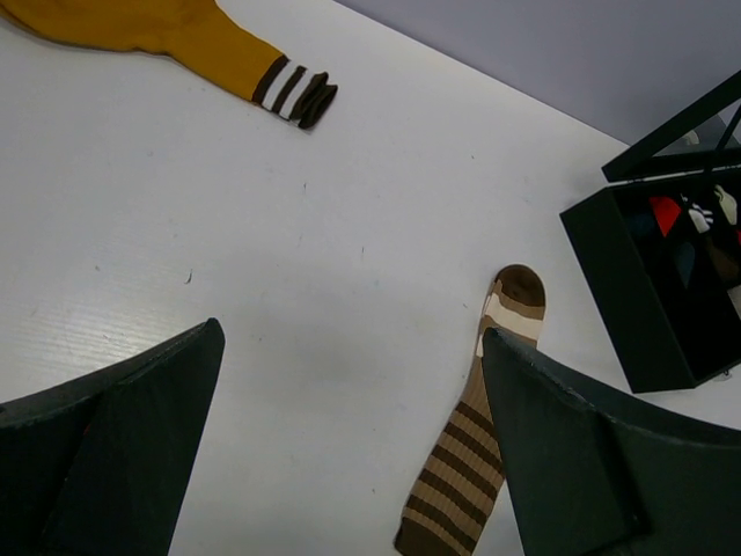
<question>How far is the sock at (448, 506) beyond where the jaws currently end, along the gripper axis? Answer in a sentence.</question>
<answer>The sock at (448, 506) is 2.2 cm ahead.</answer>
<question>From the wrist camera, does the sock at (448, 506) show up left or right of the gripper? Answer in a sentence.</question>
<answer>It's right for the sock at (448, 506).</answer>
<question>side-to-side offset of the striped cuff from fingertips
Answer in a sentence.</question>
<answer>It's 7.7 cm left.</answer>
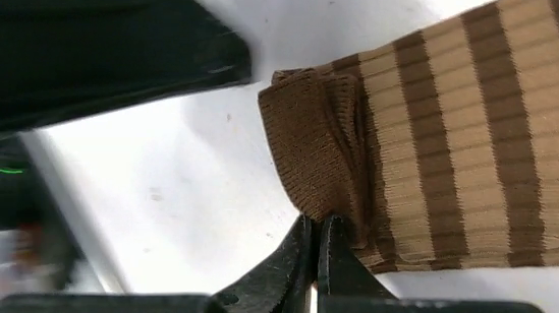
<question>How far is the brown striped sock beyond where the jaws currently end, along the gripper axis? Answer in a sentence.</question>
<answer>The brown striped sock is 0.9 cm ahead.</answer>
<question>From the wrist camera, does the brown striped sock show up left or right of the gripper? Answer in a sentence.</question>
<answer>It's right for the brown striped sock.</answer>
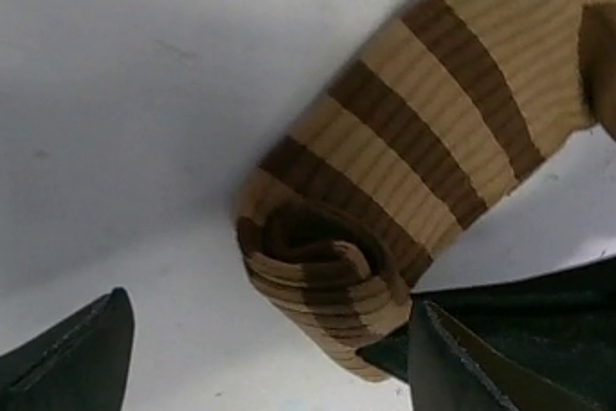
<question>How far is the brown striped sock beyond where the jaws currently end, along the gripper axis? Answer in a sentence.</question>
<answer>The brown striped sock is 8.1 cm ahead.</answer>
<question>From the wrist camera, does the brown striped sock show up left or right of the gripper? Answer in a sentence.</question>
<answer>It's right for the brown striped sock.</answer>
